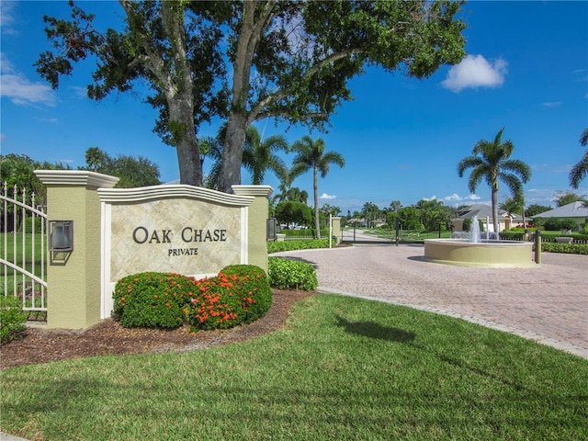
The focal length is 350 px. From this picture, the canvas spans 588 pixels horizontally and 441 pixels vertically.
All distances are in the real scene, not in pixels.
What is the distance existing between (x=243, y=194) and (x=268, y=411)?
476cm

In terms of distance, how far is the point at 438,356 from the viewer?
4227 millimetres

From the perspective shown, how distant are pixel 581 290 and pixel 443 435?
873cm

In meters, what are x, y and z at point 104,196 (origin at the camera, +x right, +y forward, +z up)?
(-2.94, 5.38, 0.38)

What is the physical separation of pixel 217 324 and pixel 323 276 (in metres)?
6.57

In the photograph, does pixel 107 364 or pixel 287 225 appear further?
pixel 287 225

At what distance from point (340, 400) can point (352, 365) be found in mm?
790

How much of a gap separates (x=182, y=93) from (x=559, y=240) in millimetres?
25928

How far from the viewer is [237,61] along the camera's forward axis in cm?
872

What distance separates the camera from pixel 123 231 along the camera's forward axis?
18.3ft

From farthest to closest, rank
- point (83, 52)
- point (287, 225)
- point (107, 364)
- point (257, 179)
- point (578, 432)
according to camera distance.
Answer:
point (287, 225)
point (257, 179)
point (83, 52)
point (107, 364)
point (578, 432)

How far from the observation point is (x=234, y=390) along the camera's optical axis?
3.34 meters

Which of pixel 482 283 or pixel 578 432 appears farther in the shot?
pixel 482 283

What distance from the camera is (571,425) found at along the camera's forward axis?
2830mm

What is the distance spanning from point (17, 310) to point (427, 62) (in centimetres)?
983

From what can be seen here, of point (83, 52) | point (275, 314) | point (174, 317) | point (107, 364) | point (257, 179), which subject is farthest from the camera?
point (257, 179)

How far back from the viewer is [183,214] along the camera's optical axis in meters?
6.13

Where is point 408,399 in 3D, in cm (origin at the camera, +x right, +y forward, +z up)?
(106, 320, -165)

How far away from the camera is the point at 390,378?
3613mm

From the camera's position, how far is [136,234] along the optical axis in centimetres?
568

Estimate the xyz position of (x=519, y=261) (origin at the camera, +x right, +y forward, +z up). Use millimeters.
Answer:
(8954, 13750, -1623)

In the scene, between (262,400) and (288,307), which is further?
(288,307)

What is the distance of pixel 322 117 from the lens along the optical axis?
429 inches
